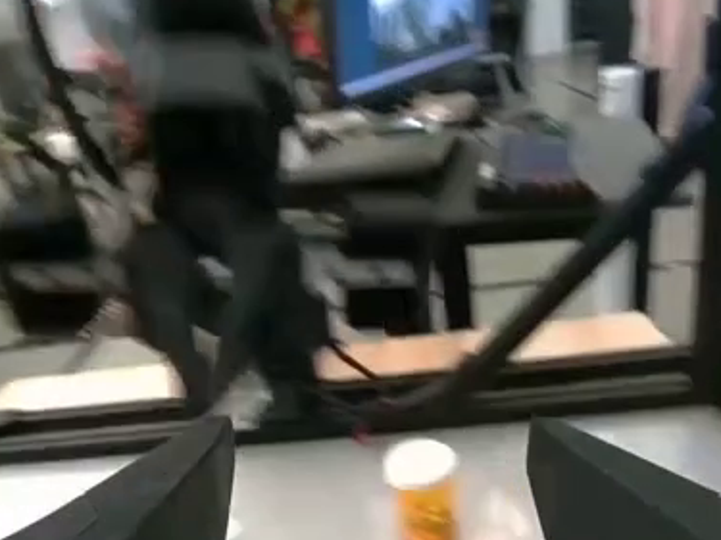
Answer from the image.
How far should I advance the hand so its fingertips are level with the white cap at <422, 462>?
25.9 centimetres
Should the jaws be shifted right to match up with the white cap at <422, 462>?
yes
